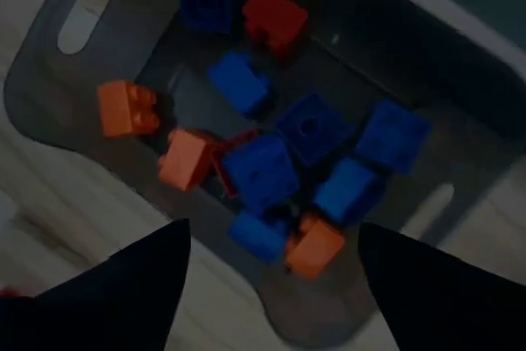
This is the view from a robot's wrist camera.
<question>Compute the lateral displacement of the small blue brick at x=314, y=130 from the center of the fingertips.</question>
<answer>26 millimeters right</answer>
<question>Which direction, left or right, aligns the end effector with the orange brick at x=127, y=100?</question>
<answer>left</answer>
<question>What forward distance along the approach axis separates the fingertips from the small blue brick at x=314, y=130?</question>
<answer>79 millimeters</answer>
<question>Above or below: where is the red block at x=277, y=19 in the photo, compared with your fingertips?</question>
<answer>above</answer>
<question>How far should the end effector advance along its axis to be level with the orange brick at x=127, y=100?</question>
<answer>96 millimeters</answer>
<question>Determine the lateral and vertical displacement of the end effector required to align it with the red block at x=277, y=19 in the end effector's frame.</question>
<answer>4 millimeters right / 76 millimeters up</answer>
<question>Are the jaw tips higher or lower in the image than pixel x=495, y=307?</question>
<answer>higher</answer>
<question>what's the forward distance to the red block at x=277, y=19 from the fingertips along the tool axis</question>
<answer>91 millimeters</answer>
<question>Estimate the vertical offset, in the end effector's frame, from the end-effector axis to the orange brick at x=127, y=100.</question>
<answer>32 millimeters up</answer>
